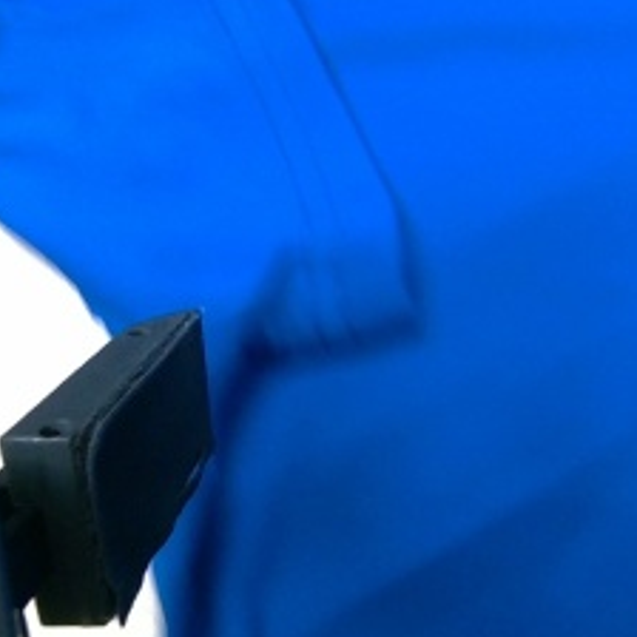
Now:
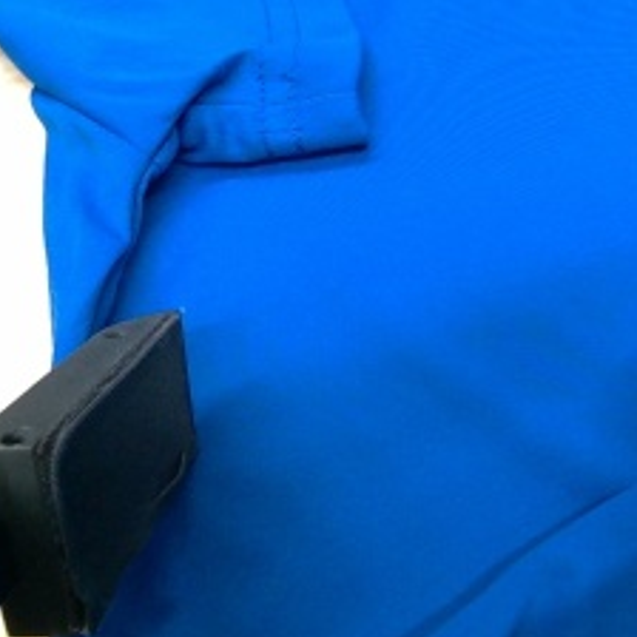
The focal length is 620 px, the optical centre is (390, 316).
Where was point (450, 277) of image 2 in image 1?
[511, 476]
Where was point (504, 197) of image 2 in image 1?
[557, 380]
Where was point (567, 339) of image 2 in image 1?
[629, 529]
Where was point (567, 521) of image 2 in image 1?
out of view
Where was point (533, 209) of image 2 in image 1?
[586, 389]
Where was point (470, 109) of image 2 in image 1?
[516, 289]
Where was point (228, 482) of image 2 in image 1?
out of view
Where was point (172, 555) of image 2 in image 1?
out of view
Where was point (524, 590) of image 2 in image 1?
out of view
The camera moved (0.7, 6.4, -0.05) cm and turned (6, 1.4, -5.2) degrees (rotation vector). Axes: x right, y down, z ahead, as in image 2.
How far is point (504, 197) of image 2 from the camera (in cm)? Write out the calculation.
In image 1: (557, 380)
Lens distortion: small
Without the rotation = (557, 380) rotated by (-6, -1.4, 5.2) degrees = (534, 460)
Parallax in y = 460 − 197 = 263 px
Pixels from centre = 460 − 316 = 144 px
Depth = (focal length × move down − pixels from centre × move ahead) ÷ parallax = (620 × 6.4 − 144 × (-0.05)) ÷ 263 = (3968 − (-7.2)) ÷ 263 = 3975.2 ÷ 263 = 15.1 cm
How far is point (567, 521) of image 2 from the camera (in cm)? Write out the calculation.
In image 1: out of view, so can't triangulate
Estimated depth ≈ 11.1 cm
